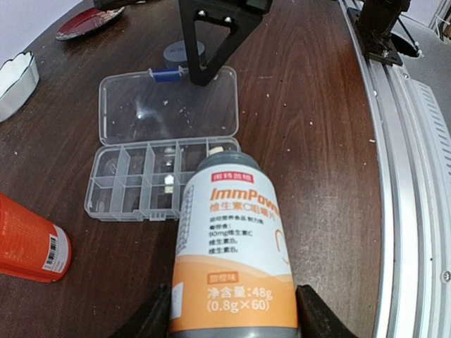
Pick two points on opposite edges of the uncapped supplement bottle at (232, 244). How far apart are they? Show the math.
Real size ≈ 4.6 cm
Endpoints: (176, 244), (285, 244)
Size in pixels = 285 − 176 = 109 px
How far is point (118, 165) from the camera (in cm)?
19.1
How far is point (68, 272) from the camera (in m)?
0.155
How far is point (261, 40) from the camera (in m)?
0.297
